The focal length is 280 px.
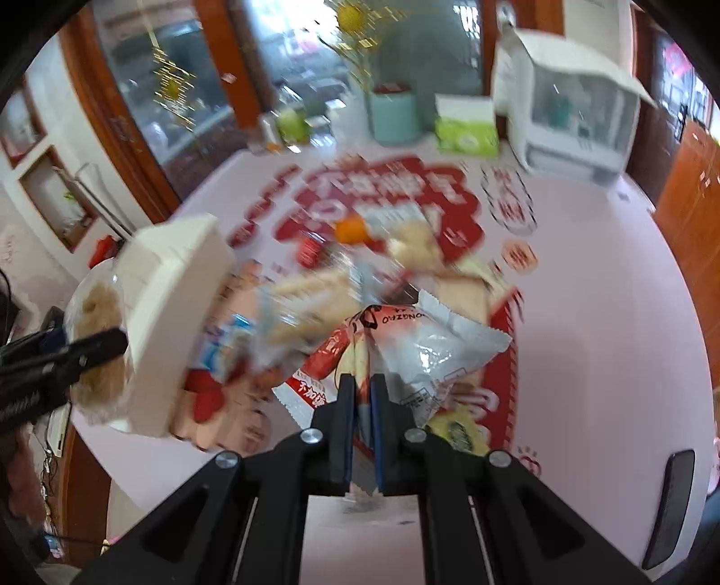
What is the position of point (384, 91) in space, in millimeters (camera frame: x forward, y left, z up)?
(442, -49, 458)

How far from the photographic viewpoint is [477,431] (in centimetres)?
20.6

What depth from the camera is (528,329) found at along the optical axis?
26.4cm

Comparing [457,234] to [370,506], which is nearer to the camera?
[370,506]

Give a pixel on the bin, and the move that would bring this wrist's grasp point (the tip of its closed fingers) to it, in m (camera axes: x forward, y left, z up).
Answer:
(175, 325), offset (0.147, 0.224, 0.018)

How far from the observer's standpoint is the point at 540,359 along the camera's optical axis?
243 mm

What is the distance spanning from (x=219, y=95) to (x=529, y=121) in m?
1.88

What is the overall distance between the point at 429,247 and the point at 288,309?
0.568ft

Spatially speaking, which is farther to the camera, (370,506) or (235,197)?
(235,197)

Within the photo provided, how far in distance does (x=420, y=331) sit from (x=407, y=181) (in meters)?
0.40

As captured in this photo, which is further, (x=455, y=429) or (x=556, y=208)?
(x=556, y=208)

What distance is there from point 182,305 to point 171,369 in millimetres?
80

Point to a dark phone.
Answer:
(670, 508)

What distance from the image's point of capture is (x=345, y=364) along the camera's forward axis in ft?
0.42

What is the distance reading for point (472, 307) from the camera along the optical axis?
0.869 ft

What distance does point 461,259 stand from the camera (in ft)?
1.08

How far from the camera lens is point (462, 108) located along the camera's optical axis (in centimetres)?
43.6

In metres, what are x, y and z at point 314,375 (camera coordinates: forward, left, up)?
(0.137, 0.024, -0.034)

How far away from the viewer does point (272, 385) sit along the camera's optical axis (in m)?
0.28
